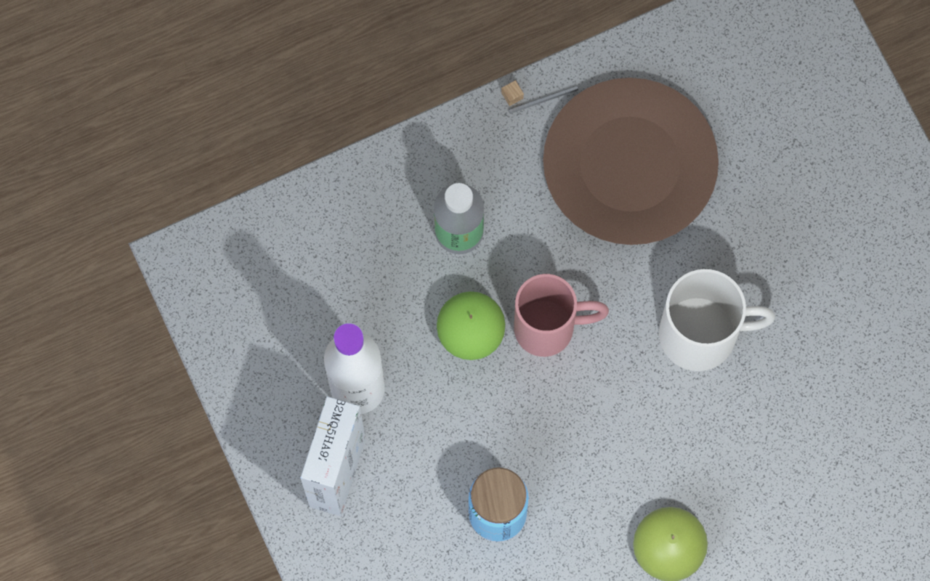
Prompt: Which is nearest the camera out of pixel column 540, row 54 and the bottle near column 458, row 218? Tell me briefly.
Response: Pretty sure it's the bottle near column 458, row 218.

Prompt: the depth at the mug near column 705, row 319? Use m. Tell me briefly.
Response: Its depth is about 3.01 m.

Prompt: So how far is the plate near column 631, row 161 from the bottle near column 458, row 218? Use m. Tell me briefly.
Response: They're about 0.24 m apart.

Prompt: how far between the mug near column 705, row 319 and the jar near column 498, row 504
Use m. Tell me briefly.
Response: Estimated: 0.34 m.

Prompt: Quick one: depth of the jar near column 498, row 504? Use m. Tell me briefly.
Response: 2.84 m from the camera.

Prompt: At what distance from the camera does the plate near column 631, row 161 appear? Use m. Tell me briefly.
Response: The camera is 3.06 m from the plate near column 631, row 161.

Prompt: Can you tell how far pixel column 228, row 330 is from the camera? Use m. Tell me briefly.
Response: The depth is 3.01 m.

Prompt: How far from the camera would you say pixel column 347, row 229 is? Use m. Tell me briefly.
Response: I'd say 3.04 m.

